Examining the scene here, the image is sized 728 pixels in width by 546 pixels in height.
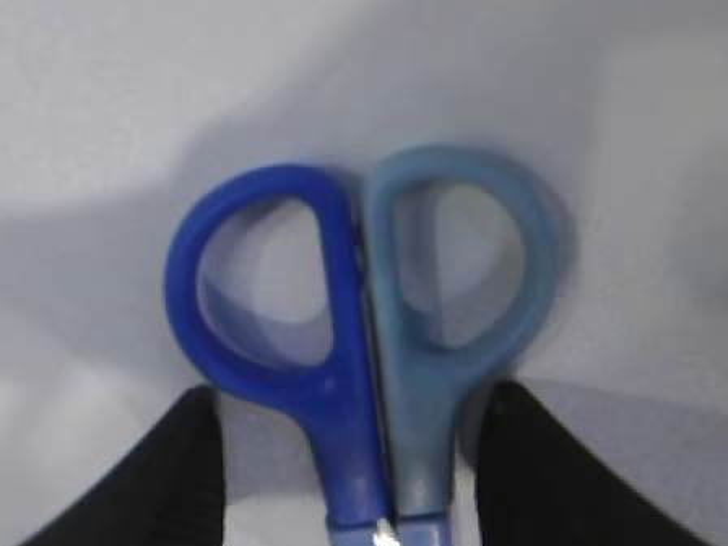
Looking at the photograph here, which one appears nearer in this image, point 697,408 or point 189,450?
point 189,450

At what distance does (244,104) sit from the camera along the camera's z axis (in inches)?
4.09

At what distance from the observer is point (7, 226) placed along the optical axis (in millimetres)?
109

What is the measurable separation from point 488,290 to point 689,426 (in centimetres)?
3.8

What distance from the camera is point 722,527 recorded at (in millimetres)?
127

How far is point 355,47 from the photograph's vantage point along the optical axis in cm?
10.2

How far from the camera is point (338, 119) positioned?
0.344ft

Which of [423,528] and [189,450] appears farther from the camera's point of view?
[423,528]

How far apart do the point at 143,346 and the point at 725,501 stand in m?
0.091

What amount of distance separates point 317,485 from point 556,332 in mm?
43

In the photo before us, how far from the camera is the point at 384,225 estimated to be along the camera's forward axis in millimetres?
106

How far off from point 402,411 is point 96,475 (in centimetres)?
4.8

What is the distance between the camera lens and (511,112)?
0.105 metres

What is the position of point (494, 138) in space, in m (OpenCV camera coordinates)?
(0.017, -0.018, 0.106)

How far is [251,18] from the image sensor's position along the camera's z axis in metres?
0.100

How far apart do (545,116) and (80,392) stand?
3.03 inches

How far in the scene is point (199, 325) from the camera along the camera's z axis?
10.9cm

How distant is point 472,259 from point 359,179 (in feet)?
0.064

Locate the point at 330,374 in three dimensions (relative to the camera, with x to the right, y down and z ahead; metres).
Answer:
(-0.005, 0.014, 0.112)

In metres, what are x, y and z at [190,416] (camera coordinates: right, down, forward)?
(-0.023, 0.019, 0.106)
